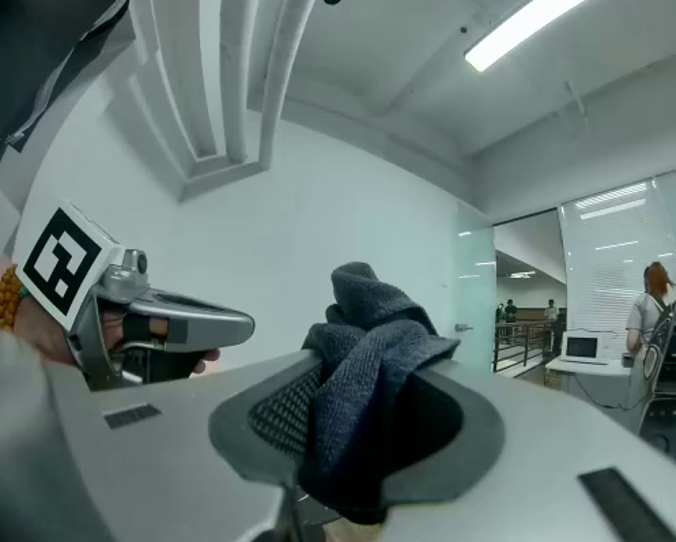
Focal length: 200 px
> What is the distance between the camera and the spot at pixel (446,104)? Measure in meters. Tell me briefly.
Depth: 1.65 m.
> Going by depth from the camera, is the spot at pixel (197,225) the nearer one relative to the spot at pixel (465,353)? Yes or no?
yes
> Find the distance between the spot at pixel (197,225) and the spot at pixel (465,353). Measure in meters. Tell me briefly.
Straight line: 2.66 m.
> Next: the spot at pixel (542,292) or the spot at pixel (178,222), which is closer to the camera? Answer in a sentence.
The spot at pixel (178,222) is the nearer one.
